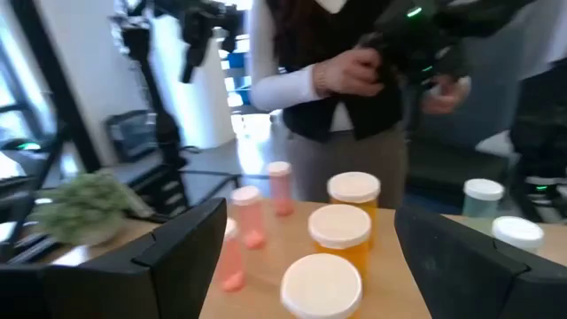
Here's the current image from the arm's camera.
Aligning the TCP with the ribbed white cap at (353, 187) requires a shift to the right.
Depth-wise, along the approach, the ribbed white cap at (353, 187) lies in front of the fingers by 198 mm.
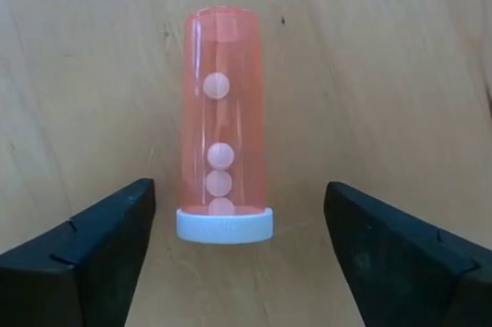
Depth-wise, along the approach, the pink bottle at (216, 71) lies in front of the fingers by 9 mm.
